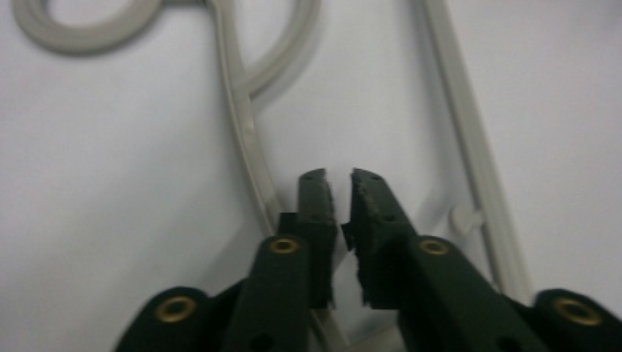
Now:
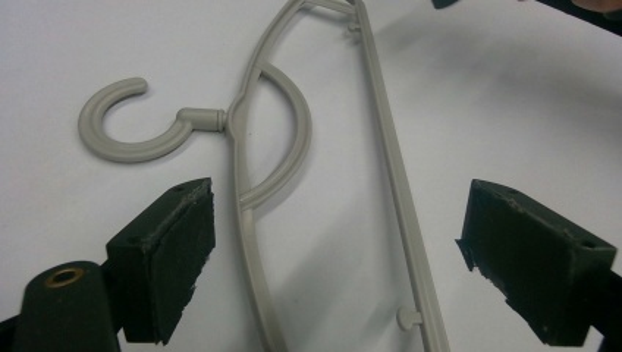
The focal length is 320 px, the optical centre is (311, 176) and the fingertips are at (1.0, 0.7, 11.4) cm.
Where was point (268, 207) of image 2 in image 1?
[272, 94]
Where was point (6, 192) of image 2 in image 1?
out of view
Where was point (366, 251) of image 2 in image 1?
[404, 140]
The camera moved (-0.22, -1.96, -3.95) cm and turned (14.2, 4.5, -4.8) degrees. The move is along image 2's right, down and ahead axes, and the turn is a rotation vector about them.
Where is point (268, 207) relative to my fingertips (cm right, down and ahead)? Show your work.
In image 1: (272, 94)
Lens distortion: small
Without the rotation = (272, 94) rotated by (-14.2, -4.5, 4.8) degrees = (251, 171)
Shift in y = 171 - 207 = -36 px
Pixels from centre = 171 - 176 = -5 px
Depth = (focal length * move down - pixels from centre * move ahead) / shift = (320 * (-1.96) - (-5) * (-3.95)) / (-36) = (-627.2 - 19.75) / (-36) = -646.95 / (-36) = 18.0 cm
Right of the camera = (x - centre x) * depth / focal length = (268 - 311) * 18.0 / 320 = -2.4 cm
Down from the camera = (y - centre y) * depth / focal length = (207 - 176) * 18.0 / 320 = 1.7 cm
From the fingertips = (right, down, depth) - fingertips = (-2.4, 1.7, 18.0) - (1.0, 0.7, 11.4) = (-3.4, 1.0, 6.6) cm
Would closing now pinch that exact spot? no
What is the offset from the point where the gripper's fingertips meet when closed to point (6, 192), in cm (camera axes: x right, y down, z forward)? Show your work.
In image 1: out of view, so can't triangulate
Estimated depth ~ 16.0 cm
Right of the camera ~ -15.4 cm
Down from the camera ~ 0.8 cm
From the fingertips = (right, down, depth) - fingertips = (-15.4, 0.8, 16.0) - (1.0, 0.7, 11.4) = (-16.4, 0.1, 4.6) cm
Would closing now pinch that exact spot? no
